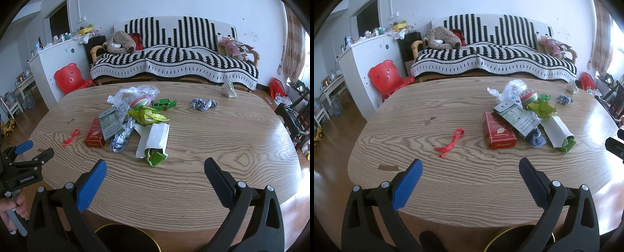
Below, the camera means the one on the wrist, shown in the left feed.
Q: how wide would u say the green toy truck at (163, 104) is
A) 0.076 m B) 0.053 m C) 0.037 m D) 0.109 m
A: C
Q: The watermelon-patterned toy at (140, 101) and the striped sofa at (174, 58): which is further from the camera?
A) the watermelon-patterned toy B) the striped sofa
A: B
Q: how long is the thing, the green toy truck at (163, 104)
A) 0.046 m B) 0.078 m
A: B
